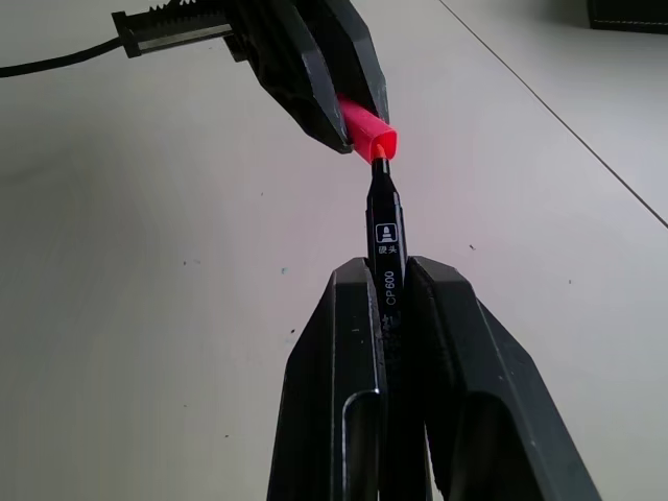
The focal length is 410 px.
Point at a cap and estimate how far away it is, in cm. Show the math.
Location: (371, 132)
Opposite edges: (343, 115), (394, 156)
Size in pixels = √((394 - 343)² + (156 - 115)²) = 65 px
Real size ≈ 1.8 cm
Depth = focal length × real size / size in pixels = 410 × 1.8 / 65 = 11.4 cm
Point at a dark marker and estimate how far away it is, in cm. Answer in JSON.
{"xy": [385, 243], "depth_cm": 9.6}
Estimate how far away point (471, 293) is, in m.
0.072
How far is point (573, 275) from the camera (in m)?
0.211
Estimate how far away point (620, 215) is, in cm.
23.3
